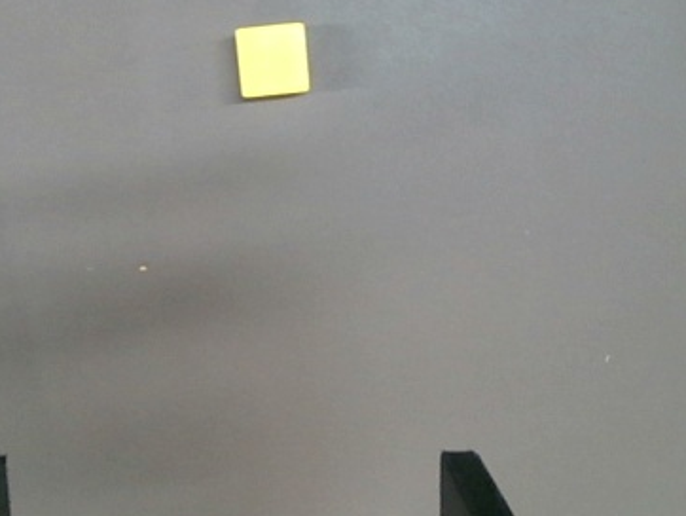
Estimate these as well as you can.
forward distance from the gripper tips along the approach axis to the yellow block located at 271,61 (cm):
38.3
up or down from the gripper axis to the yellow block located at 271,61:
up
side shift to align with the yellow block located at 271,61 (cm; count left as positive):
-1.3
